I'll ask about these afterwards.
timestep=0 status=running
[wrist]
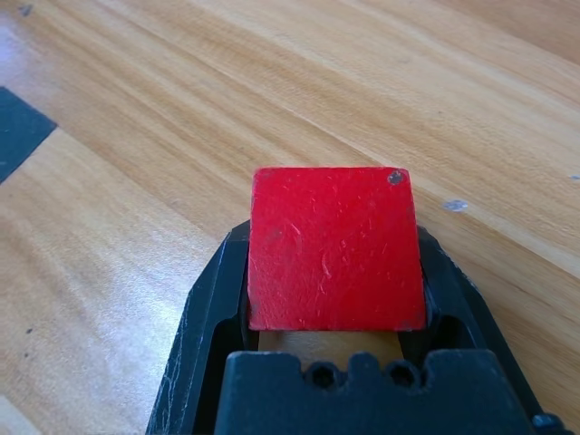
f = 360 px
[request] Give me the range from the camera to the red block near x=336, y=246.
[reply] Maybe 0.090 metres.
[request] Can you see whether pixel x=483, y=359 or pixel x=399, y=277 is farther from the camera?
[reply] That's pixel x=399, y=277.
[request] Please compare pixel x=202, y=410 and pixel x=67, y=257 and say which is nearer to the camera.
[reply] That's pixel x=202, y=410.
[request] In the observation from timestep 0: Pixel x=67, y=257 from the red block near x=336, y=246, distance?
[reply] About 0.107 metres apart.
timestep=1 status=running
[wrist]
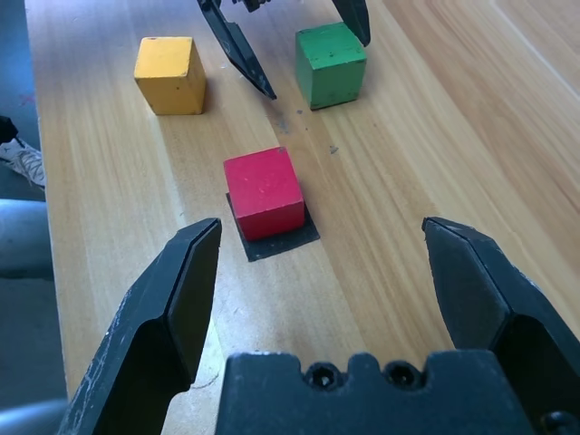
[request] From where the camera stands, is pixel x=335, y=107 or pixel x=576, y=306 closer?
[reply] The nearer one is pixel x=576, y=306.
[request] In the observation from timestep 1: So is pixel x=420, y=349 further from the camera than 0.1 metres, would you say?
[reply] Yep
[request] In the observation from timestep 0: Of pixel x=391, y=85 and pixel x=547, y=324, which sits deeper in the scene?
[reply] It would be pixel x=391, y=85.
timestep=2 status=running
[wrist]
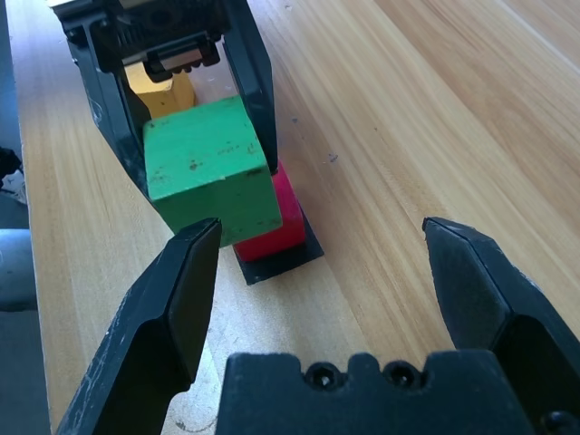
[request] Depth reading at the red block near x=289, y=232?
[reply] Looks like 0.214 metres.
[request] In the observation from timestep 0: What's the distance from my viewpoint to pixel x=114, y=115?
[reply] It's about 0.154 metres away.
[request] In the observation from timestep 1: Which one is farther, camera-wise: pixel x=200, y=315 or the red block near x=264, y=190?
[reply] Farther: the red block near x=264, y=190
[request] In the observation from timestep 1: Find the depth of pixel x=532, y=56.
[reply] That's 0.295 metres.
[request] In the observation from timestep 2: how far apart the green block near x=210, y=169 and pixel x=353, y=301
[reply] ~0.124 metres
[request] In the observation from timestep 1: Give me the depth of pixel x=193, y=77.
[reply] The camera is 0.273 metres from pixel x=193, y=77.
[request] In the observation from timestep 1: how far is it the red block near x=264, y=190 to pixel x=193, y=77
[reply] Close to 0.122 metres.
